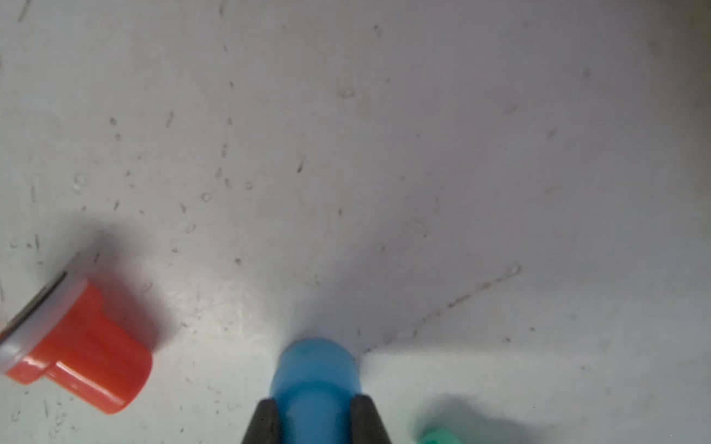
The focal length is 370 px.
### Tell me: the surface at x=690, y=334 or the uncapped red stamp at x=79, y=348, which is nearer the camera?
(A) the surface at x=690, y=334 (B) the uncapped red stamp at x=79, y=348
(B) the uncapped red stamp at x=79, y=348

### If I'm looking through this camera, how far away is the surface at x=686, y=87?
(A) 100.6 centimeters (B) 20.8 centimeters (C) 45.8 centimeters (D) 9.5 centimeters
(D) 9.5 centimeters

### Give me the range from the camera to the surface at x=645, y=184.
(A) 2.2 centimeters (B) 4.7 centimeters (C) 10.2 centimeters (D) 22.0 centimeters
(C) 10.2 centimeters

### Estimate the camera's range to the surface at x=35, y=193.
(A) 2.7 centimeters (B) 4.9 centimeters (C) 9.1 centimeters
(C) 9.1 centimeters

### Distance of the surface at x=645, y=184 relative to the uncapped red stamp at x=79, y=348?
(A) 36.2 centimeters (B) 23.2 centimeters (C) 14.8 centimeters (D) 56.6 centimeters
(C) 14.8 centimeters

